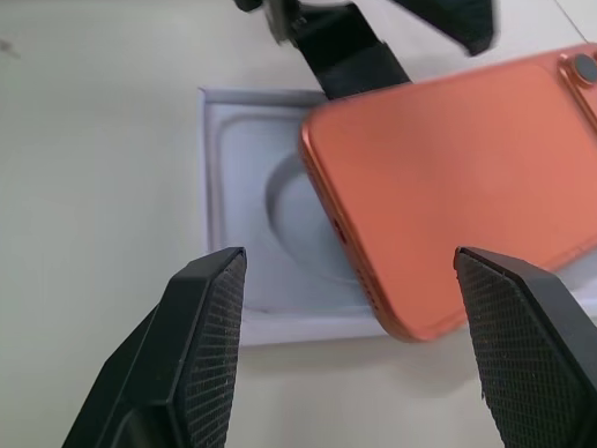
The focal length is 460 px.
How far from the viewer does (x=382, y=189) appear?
0.14m

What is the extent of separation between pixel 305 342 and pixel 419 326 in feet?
0.12

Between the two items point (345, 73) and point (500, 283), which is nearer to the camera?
point (500, 283)

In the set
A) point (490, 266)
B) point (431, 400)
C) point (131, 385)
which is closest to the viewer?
point (131, 385)

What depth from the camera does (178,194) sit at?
0.537 feet

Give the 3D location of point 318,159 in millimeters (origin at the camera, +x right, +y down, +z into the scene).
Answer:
(6, -19, 138)

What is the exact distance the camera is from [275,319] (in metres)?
0.14

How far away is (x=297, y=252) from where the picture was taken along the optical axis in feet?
0.53

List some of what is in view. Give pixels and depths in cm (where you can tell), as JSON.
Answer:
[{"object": "orange phone", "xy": [490, 174]}, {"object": "white box", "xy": [265, 282], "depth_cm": 15.2}]

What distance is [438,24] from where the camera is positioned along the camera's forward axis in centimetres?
9.9

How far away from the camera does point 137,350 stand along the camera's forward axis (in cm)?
6.5

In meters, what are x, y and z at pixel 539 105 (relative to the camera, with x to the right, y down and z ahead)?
(0.097, -0.047, 0.179)

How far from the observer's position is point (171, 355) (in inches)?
2.52

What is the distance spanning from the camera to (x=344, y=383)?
0.450 feet

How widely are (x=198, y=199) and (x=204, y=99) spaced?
1.90 inches

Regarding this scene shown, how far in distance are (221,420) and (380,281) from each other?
6.5 cm

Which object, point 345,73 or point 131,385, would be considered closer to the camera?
point 131,385

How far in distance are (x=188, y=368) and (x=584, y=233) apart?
0.15 metres
